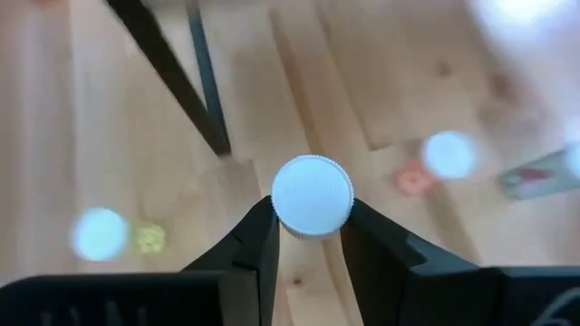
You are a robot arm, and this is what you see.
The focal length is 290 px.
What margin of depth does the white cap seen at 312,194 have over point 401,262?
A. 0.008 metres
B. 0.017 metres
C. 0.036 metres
C
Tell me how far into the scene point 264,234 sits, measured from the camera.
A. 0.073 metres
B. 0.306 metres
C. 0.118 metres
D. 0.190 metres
A
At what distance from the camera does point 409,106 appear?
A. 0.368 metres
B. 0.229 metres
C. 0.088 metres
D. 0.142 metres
B
